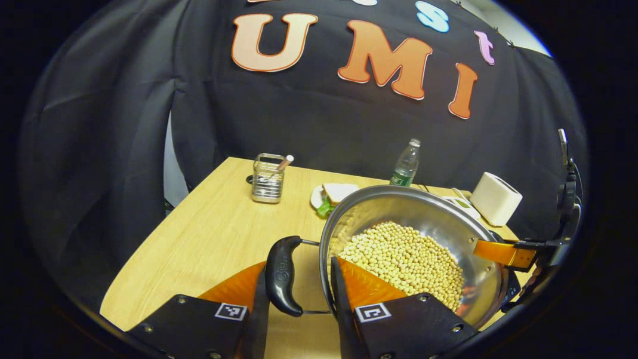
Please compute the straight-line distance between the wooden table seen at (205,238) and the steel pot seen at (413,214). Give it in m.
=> 0.357 m
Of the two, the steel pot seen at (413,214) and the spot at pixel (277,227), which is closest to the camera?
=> the steel pot seen at (413,214)
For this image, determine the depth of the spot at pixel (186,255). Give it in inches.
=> 9.6 in
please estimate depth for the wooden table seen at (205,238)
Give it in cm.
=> 29.3 cm
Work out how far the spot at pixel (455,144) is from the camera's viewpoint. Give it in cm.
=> 72.1 cm
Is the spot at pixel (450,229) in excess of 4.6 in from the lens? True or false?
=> true
